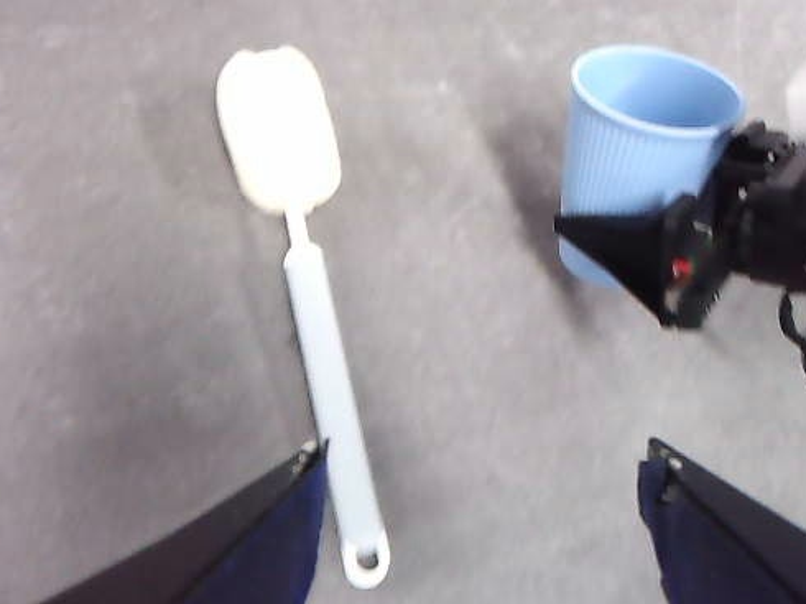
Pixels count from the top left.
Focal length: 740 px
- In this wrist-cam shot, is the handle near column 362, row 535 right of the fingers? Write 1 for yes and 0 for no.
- 0
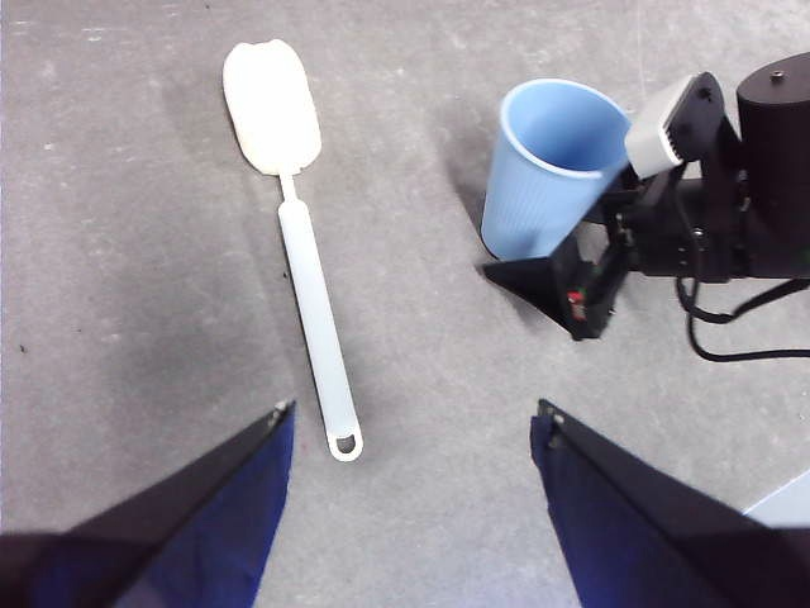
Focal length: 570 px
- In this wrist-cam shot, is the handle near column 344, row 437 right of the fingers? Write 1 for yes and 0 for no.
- 0
